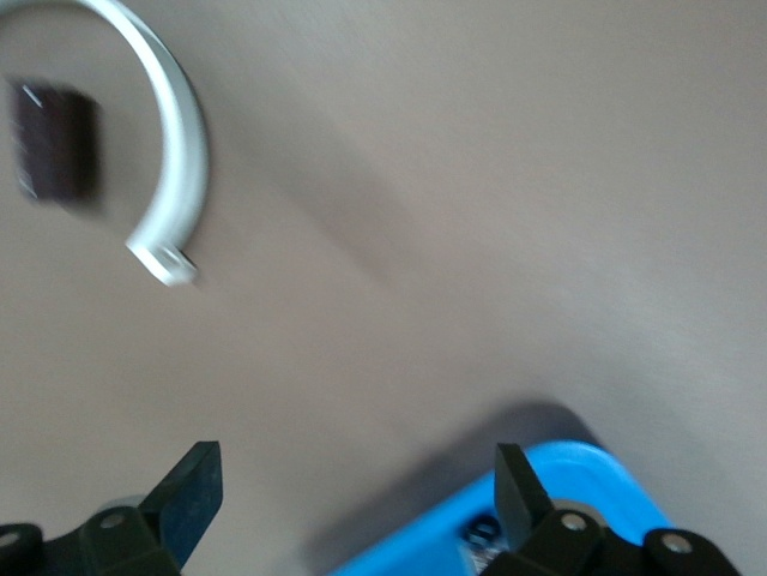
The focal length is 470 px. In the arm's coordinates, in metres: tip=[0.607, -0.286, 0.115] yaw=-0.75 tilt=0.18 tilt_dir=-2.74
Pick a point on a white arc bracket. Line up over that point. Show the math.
White arc bracket: at (163, 231)
Where the gripper would land: (384, 347)
Offset right in the picture ≈ -0.119 m
Offset up in the picture ≈ 0.074 m
Picture right, in the arm's axes = (cos(yaw), sin(yaw)) = (cos(-0.75), sin(-0.75)) = (0.732, -0.682)
Picture up, in the arm's axes = (-sin(yaw), cos(yaw)) = (0.682, 0.732)
Move = offset right × picture right + offset up × picture up = -0.119 × (0.732, -0.682) + 0.074 × (0.682, 0.732) = (-0.037, 0.135) m
New position = tip + move = (0.607, -0.286) + (-0.037, 0.135) = (0.570, -0.151) m
Length of the move = √((-0.037)² + 0.135²) = 0.140 m
Lined up already (within 0.02 m)? 0.140 ≥ 0.02, so no
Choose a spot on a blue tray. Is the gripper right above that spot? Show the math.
Blue tray: at (621, 503)
Where the gripper would land: (384, 347)
Offset right in the picture ≈ 0.143 m
Offset up in the picture ≈ -0.091 m
Picture right, in the arm's axes = (cos(yaw), sin(yaw)) = (cos(-0.75), sin(-0.75)) = (0.732, -0.682)
Picture up, in the arm's axes = (-sin(yaw), cos(yaw)) = (0.682, 0.732)
Move = offset right × picture right + offset up × picture up = 0.143 × (0.732, -0.682) + (-0.091) × (0.682, 0.732) = (0.043, -0.164) m
New position = tip + move = (0.607, -0.286) + (0.043, -0.164) = (0.650, -0.450) m
Length of the move = √(0.043² + (-0.164)²) = 0.170 m
Lined up (within 0.02 m)? 0.170 ≥ 0.02, so no
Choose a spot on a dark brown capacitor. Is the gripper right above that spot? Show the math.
Dark brown capacitor: at (54, 119)
Where the gripper would land: (384, 347)
Offset right in the picture ≈ -0.170 m
Offset up in the picture ≈ 0.133 m
Picture right, in the arm's axes = (cos(yaw), sin(yaw)) = (cos(-0.75), sin(-0.75)) = (0.732, -0.682)
Picture up, in the arm's axes = (-sin(yaw), cos(yaw)) = (0.682, 0.732)
Move = offset right × picture right + offset up × picture up = -0.170 × (0.732, -0.682) + 0.133 × (0.682, 0.732) = (-0.034, 0.213) m
New position = tip + move = (0.607, -0.286) + (-0.034, 0.213) = (0.573, -0.073) m
Length of the move = √((-0.034)² + 0.213²) = 0.216 m
Lined up (within 0.02 m)? 0.216 ≥ 0.02, so no
